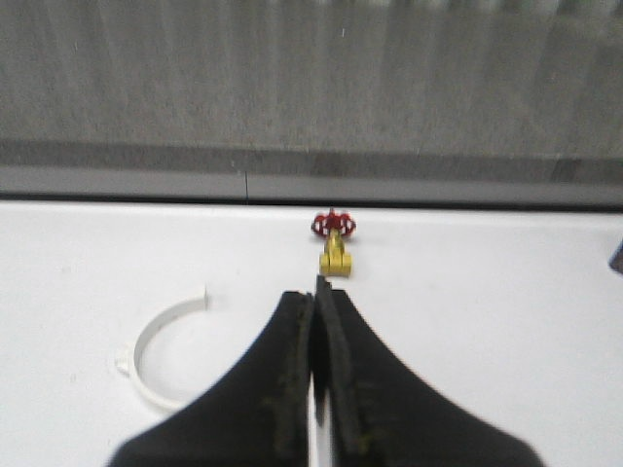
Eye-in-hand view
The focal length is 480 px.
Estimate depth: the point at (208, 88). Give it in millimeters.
Around 528 mm.

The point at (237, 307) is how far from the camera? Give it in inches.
Roughly 19.3 in.

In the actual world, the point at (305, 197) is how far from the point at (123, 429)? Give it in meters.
approx 0.332 m

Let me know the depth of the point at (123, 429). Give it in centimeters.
That's 39.0 cm.

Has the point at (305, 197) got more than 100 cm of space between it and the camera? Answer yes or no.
no

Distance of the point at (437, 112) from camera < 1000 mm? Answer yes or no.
yes

